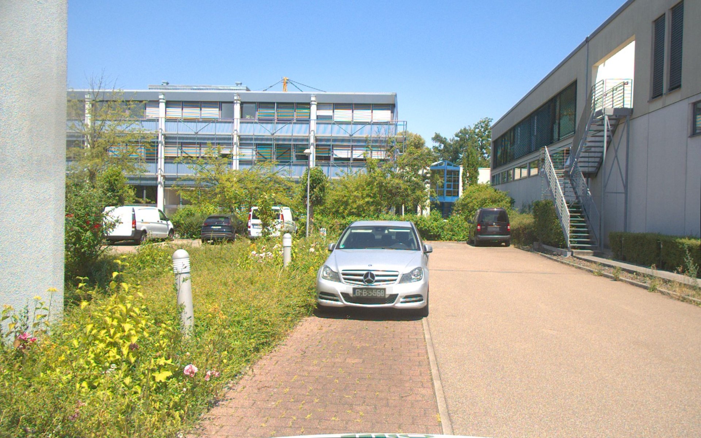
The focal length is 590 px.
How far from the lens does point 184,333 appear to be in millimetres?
4934

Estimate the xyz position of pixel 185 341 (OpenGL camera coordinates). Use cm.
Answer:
(-146, -102, -502)

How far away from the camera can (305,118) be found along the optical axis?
51839mm

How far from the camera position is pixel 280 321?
24.6ft

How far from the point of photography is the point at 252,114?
53.8m

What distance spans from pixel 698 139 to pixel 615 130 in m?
6.84

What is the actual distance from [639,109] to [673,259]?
7.52 m

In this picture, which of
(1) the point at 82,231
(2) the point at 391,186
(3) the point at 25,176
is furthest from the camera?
(2) the point at 391,186

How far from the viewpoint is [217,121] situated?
4646 centimetres

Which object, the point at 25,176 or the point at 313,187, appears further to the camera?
the point at 313,187

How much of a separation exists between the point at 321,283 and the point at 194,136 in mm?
39901

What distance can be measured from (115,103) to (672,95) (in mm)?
41058

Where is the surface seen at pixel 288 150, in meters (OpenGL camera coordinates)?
(-5.93, 5.49, -52.09)

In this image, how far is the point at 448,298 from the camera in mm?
11353

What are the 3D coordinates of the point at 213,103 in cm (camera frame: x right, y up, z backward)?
(-1125, 840, -4645)

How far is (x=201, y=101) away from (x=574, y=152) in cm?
3041

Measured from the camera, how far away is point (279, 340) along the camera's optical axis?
715cm

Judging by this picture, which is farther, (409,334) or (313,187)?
(313,187)

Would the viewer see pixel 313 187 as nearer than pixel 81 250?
No

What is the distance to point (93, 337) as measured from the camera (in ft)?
15.2

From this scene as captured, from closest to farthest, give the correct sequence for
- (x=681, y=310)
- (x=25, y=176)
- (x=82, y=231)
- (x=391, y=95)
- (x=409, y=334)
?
(x=409, y=334) → (x=25, y=176) → (x=681, y=310) → (x=82, y=231) → (x=391, y=95)

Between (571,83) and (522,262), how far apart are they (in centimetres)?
1397

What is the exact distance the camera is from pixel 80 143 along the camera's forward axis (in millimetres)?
42515
